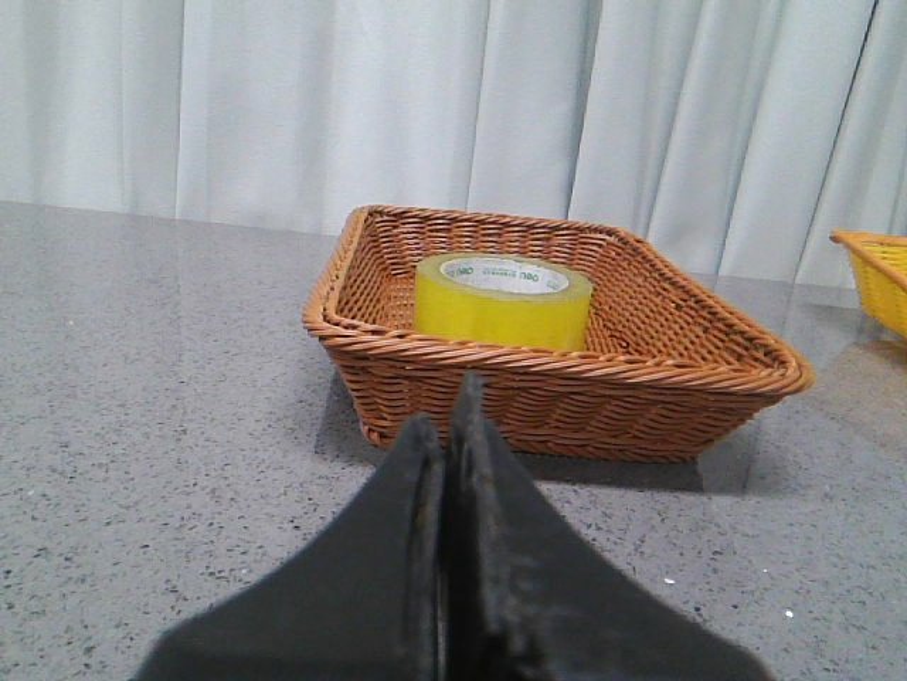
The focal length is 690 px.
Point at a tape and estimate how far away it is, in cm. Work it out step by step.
Position in the image: (476, 297)
Edges: (415, 290), (587, 308)
Apparent span = √((587 - 415)² + (308 - 290)²) = 173 px
Real span ≈ 10.4 cm
Distance = focal length × real span / apparent span = 690 × 10.4 / 173 = 41.5 cm
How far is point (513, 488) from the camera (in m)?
0.09
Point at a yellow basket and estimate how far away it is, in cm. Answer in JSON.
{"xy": [880, 298], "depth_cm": 61.1}
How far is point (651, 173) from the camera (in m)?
0.79
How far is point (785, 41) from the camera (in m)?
0.75
